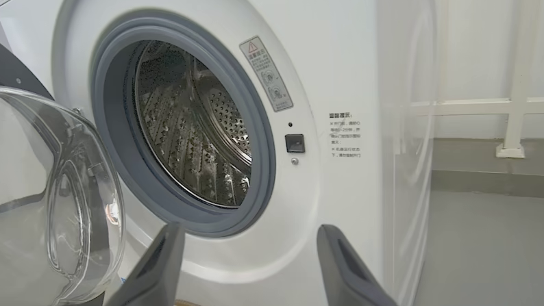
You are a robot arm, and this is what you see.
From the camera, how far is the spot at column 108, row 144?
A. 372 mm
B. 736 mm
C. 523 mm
C
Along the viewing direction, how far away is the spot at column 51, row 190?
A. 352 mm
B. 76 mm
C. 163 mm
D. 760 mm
A
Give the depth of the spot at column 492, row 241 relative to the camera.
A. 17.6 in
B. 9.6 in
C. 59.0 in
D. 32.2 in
D
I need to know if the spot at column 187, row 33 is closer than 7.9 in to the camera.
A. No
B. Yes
A
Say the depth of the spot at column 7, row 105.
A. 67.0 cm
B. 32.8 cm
B
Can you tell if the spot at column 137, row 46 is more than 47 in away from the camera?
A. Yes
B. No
B
